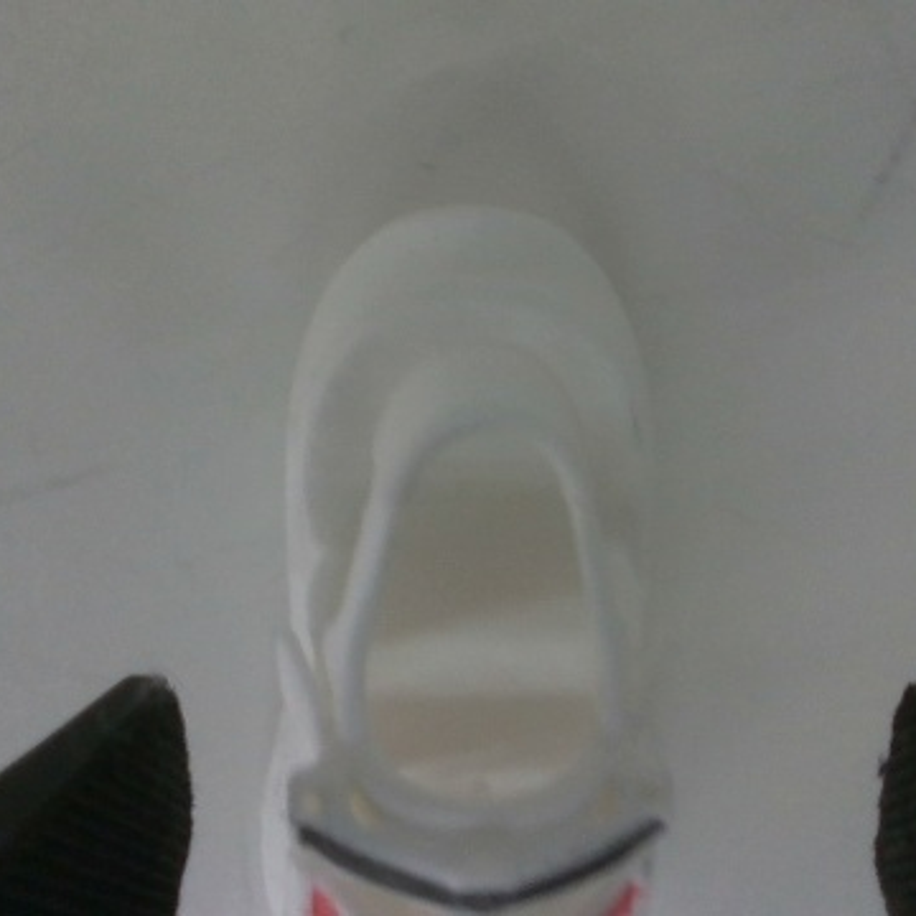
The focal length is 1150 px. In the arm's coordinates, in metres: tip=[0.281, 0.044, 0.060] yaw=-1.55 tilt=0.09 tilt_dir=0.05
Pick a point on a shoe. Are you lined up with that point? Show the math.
Shoe: pixel (474, 550)
Going straight down, the gripper lands at: (525, 601)
Offset right in the picture ≈ -0.007 m
Offset up in the picture ≈ 0.007 m
Picture right, in the arm's axes = (cos(yaw), sin(yaw)) = (cos(-1.55), sin(-1.55)) = (0.021, -1.000)
Picture up, in the arm's axes = (-sin(yaw), cos(yaw)) = (1.000, 0.021)
Move = offset right × picture right + offset up × picture up = -0.007 × (0.021, -1.000) + 0.007 × (1.000, 0.021) = (0.007, 0.007) m
Goal = tip + move = (0.281, 0.044) + (0.007, 0.007) = (0.288, 0.051) m
Length of the move = √(0.007² + 0.007²) = 0.010 m
Lined up (within 0.02 m)? 0.010 < 0.02, so yes
